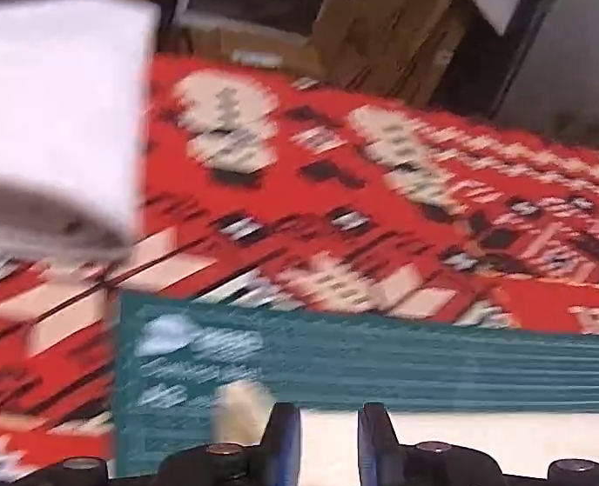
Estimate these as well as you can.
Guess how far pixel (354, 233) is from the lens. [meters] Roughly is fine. 0.36 meters
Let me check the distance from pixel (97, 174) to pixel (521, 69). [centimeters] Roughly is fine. 157 centimeters
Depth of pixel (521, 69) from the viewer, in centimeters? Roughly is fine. 163 centimeters
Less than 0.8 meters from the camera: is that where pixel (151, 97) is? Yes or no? yes
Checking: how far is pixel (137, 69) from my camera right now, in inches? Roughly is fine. 15 inches
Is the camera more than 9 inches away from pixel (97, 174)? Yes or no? yes
